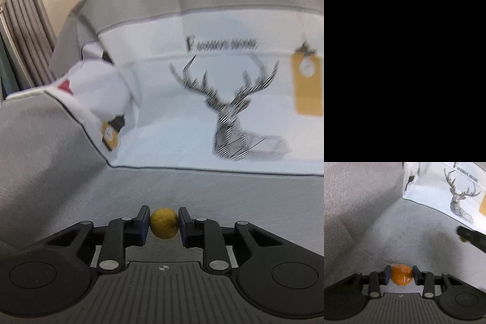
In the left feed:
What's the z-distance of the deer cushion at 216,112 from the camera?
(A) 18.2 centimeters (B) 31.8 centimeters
(B)
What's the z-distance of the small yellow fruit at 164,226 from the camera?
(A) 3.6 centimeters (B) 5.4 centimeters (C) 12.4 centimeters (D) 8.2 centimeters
(C)
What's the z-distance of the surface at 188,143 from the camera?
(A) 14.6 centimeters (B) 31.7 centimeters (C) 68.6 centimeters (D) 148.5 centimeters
(B)
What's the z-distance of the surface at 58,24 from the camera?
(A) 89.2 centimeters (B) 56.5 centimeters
(B)
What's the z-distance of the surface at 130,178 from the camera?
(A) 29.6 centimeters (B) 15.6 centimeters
(A)
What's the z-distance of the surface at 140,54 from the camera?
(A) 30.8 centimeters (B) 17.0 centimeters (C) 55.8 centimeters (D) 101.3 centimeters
(A)
